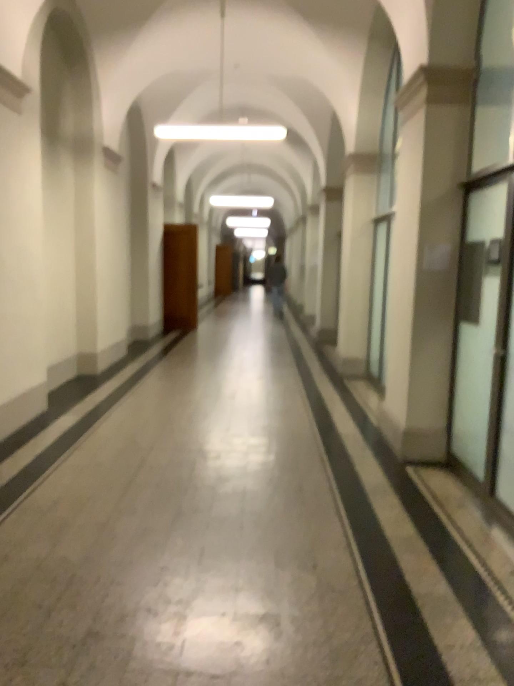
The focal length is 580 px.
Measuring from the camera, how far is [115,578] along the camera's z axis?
281cm

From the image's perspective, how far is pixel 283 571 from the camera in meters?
2.93

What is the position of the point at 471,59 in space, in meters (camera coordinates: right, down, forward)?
(1.60, -2.11, 4.36)

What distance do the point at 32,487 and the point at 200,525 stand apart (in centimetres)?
127

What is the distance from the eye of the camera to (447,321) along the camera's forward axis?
4.57 meters

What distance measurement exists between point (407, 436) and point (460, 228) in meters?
1.73

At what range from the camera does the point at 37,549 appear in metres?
3.07

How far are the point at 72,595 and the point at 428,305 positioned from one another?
3254 mm

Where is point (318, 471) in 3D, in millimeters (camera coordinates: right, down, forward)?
(449, 969, 4312)

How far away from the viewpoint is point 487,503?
3.78m

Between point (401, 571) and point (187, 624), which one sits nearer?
point (187, 624)

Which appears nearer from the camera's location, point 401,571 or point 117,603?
point 117,603

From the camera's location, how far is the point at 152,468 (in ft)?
14.0

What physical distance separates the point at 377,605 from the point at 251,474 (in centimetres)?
171

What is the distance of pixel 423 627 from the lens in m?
2.50

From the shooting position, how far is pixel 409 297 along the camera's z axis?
4.75m

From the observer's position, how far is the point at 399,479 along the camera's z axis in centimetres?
422

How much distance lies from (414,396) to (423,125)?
2.11 meters

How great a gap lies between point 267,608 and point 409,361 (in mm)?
2622

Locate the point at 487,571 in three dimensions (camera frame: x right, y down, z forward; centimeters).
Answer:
(118, 118, 298)
